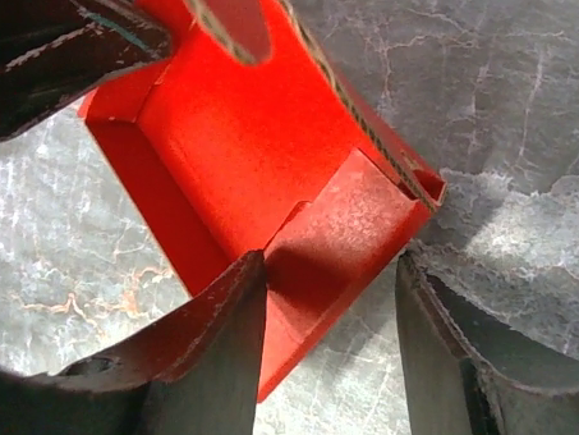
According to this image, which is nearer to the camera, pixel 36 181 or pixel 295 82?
pixel 295 82

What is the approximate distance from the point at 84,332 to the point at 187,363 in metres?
0.205

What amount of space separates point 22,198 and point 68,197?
0.046 m

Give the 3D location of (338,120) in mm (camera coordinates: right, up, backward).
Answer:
(16, 30, -173)

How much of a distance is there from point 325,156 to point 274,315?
54 millimetres

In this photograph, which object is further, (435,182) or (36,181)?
(36,181)

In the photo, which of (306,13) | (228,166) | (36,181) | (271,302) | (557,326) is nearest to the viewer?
(557,326)

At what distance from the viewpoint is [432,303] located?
10.2 centimetres

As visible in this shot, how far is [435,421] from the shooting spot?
0.082 m

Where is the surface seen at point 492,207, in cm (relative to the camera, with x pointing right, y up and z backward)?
(5.4, 0.3, -14.2)

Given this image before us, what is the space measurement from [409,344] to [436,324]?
0.020 metres

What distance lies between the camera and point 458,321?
0.093 meters

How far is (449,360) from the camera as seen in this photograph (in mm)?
76

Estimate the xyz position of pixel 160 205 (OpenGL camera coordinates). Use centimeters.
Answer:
(-4.7, 0.5, -21.0)

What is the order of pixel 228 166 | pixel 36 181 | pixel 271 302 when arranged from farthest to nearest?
pixel 36 181 > pixel 228 166 > pixel 271 302

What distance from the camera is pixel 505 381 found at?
0.200 feet

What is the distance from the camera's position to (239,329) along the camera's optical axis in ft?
0.317

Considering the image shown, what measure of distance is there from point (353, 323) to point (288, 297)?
30mm

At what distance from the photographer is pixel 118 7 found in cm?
18.6

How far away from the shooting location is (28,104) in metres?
0.184

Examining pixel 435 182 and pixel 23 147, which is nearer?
pixel 435 182

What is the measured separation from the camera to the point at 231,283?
0.387 feet

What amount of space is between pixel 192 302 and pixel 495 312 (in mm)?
80
